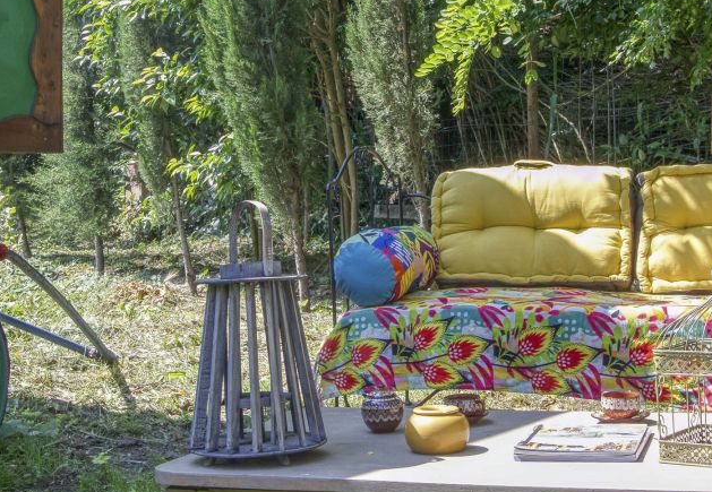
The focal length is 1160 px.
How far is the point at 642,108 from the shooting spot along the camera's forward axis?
7685 mm

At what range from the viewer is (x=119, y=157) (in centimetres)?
1048

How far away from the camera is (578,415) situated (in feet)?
10.2

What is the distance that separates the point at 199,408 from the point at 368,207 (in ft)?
20.3

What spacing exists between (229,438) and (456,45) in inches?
131

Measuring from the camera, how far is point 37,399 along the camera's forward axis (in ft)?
16.7

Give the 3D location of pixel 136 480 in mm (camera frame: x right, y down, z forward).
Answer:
(-695, 739, 3709)

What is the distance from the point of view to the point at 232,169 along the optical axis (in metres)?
8.39

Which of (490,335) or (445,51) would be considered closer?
(490,335)

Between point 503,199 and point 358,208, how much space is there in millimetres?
3367

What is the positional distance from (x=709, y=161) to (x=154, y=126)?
4166mm

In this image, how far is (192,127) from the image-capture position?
934 centimetres

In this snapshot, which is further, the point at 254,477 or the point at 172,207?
the point at 172,207

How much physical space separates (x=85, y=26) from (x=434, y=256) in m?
6.80

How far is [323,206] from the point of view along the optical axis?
27.3ft

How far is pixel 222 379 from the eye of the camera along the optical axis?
2.63m

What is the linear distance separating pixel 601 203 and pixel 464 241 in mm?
558

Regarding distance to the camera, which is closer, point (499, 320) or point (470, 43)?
point (499, 320)

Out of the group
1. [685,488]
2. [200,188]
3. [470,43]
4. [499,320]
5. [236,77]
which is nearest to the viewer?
[685,488]

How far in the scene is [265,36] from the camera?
7352 millimetres

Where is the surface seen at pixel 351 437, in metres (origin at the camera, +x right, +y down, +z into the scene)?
(-0.01, 0.48, 2.93)

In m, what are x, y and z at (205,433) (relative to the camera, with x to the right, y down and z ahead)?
(-0.34, 0.42, 2.63)

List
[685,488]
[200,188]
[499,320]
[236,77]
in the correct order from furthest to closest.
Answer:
[200,188]
[236,77]
[499,320]
[685,488]
